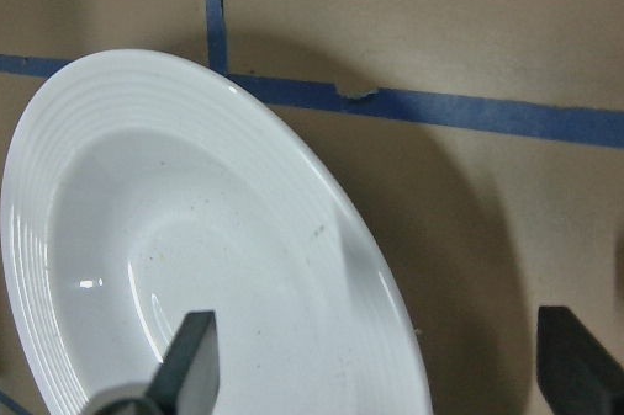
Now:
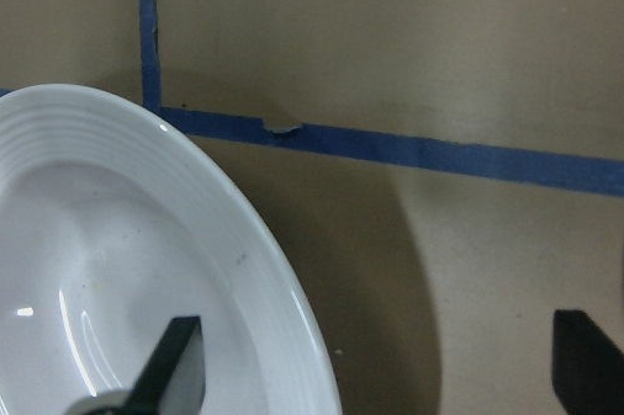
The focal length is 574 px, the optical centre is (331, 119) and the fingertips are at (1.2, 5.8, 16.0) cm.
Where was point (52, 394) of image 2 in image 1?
[121, 364]
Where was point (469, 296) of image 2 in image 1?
[567, 274]
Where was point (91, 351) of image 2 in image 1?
[160, 322]
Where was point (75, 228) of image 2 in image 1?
[143, 198]
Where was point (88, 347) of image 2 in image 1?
[156, 319]
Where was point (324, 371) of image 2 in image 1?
[410, 349]
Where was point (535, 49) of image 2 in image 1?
out of view
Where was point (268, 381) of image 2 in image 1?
[346, 359]
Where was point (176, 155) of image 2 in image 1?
[250, 121]
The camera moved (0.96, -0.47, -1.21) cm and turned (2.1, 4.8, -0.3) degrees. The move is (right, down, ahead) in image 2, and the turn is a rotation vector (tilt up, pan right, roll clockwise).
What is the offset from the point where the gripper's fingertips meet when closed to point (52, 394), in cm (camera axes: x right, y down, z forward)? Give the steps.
In image 1: (121, 364)
Lens distortion: small
Without the rotation = (121, 364) rotated by (-2.1, -4.8, 0.3) degrees = (59, 397)
Shift in x = 59 − 52 = 7 px, too small to triangulate
Depth ≈ 26.8 cm
Right of the camera = (x − centre x) × depth / focal length = (52 − 331) × 26.8 / 574 = -13.0 cm
Down from the camera = (y − centre y) × depth / focal length = (394 − 119) × 26.8 / 574 = 12.8 cm
Offset = (right, down, depth) − fingertips = (-13.0, 12.8, 26.8) − (1.2, 5.8, 16.0) = (-14.2, 7.0, 10.8) cm
Between the fingers? no
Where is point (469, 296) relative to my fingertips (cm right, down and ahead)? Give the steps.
In image 1: (567, 274)
Lens distortion: small
Without the rotation = (567, 274) rotated by (-2.1, -4.8, 0.3) degrees = (514, 293)
Shift in x = 514 − 469 = 45 px
Pixels from centre = 514 − 331 = 183 px
Depth = (focal length × move right − pixels from centre × move ahead) / shift = (574 × 0.96 − 183 × (-1.21)) / 45 = (551.04 − (-221.43)) / 45 = 772.47 / 45 = 17.2 cm
Right of the camera = (x − centre x) × depth / focal length = (469 − 331) × 17.2 / 574 = 4.1 cm
Down from the camera = (y − centre y) × depth / focal length = (296 − 119) × 17.2 / 574 = 5.3 cm
Offset = (right, down, depth) − fingertips = (4.1, 5.3, 17.2) − (1.2, 5.8, 16.0) = (2.9, -0.5, 1.2) cm
Between the fingers? maybe
